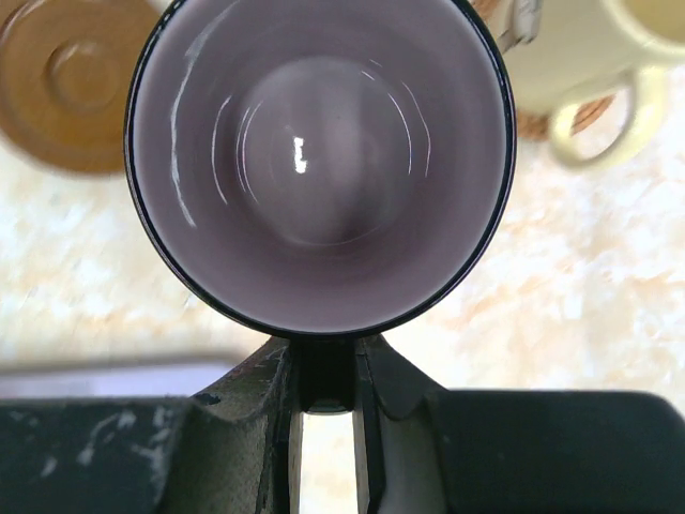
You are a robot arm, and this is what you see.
How far into the scene is the tan coaster at (534, 120), counting from the camera?
[a] 0.42 m
[b] 0.26 m
[c] 0.15 m
b
For this image, determine the depth of the purple mug at (319, 161).
[a] 0.06 m
[b] 0.27 m
[c] 0.13 m
c
How far off is the surface at (328, 227) from whoever took this picture?
[a] 0.13 m
[b] 0.24 m
[c] 0.07 m
a
I wonder if the surface at (318, 388) is further away from the camera than the surface at (542, 142).
[a] No
[b] Yes
a
